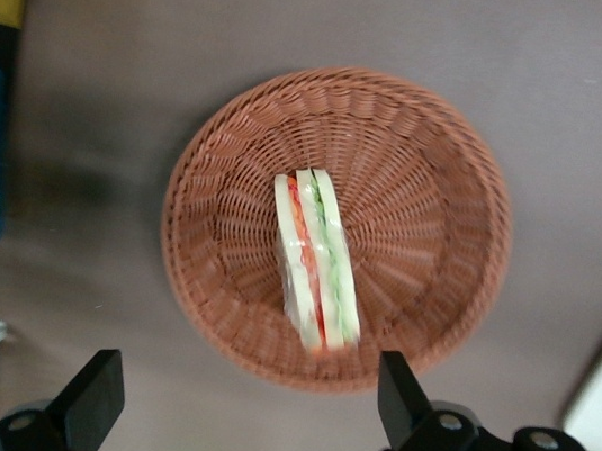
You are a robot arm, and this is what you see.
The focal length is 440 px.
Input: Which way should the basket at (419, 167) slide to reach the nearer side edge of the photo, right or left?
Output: Right
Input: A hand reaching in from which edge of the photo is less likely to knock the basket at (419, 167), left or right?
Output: Left
